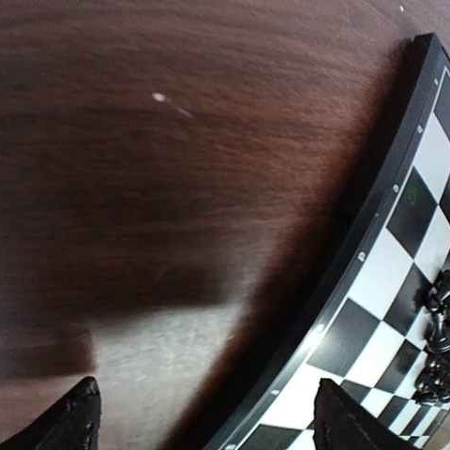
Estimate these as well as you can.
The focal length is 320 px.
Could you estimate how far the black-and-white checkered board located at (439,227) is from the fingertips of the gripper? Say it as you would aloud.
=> one hundred thirty-six millimetres
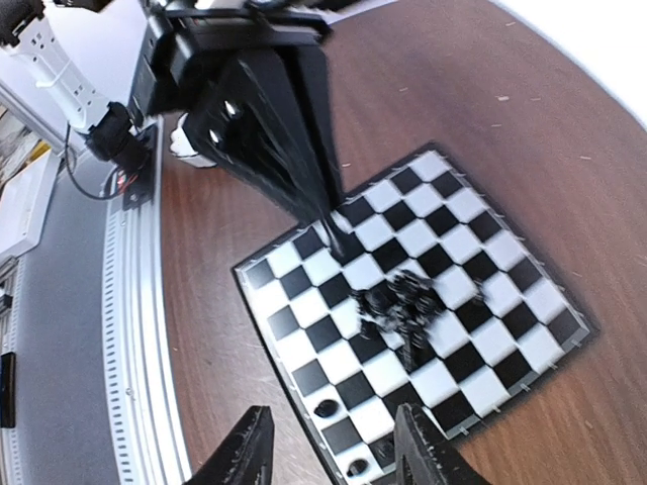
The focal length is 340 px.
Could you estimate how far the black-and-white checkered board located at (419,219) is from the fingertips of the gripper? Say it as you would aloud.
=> two hundred seventy-seven millimetres
